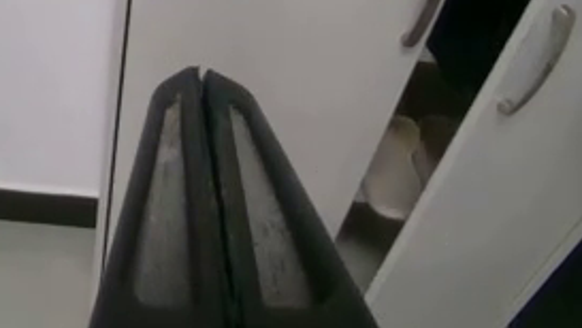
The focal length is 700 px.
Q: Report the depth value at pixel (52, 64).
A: ~93.2 cm
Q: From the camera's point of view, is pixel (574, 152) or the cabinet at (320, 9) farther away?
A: pixel (574, 152)
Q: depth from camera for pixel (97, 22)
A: ~87.3 cm
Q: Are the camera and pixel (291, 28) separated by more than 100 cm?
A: no
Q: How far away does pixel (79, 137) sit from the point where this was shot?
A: ~104.4 cm
